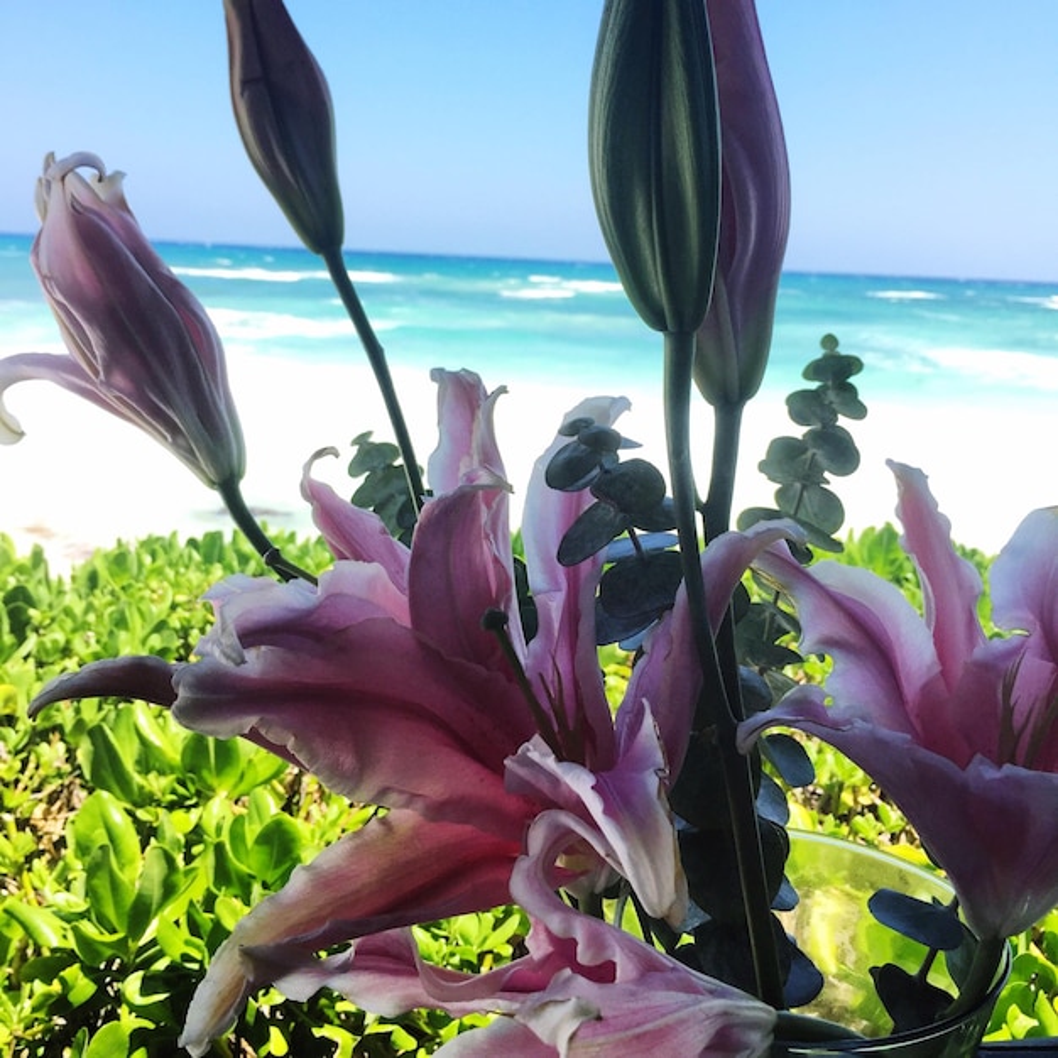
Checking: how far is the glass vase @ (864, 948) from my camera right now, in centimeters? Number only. 66.7
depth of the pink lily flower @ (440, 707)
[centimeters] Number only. 52.1
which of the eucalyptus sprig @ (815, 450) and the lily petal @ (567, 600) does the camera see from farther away eucalyptus sprig
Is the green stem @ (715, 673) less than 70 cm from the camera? Yes.
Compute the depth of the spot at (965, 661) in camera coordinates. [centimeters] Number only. 54.8
